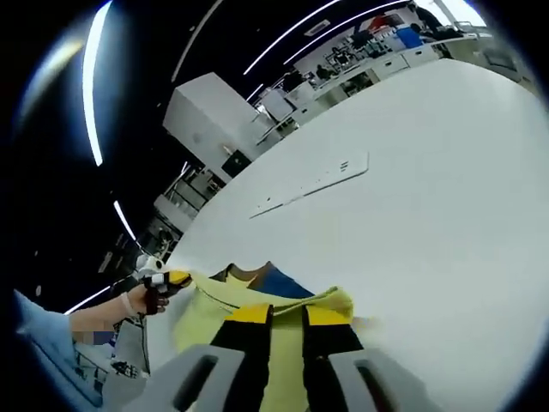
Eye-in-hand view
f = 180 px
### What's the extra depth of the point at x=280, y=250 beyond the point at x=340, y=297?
0.16 meters

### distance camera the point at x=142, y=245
4.43 meters

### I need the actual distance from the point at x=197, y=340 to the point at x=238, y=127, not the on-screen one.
2.97 meters

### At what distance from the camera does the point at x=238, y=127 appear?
2.58 meters

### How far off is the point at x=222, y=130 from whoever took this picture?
2.40 meters

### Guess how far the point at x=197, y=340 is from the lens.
0.23 meters

